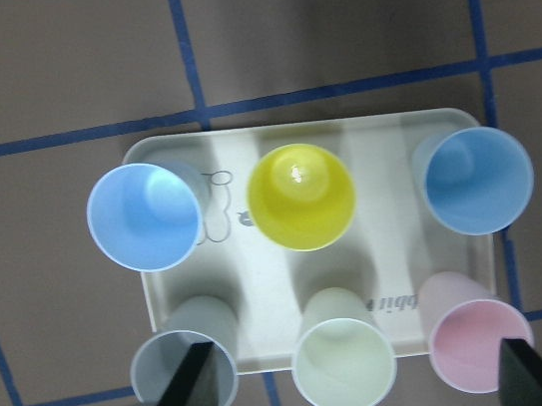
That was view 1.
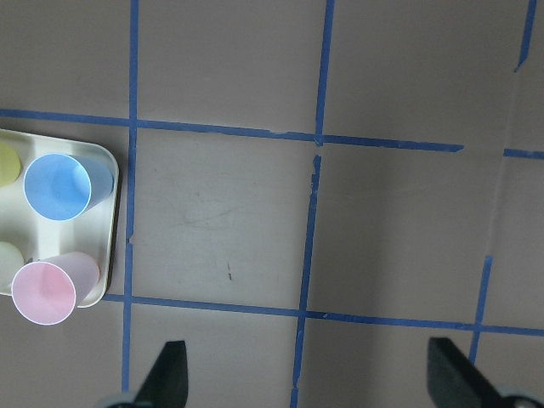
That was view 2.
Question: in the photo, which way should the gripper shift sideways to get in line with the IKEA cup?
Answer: left

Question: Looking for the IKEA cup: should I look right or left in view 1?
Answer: right

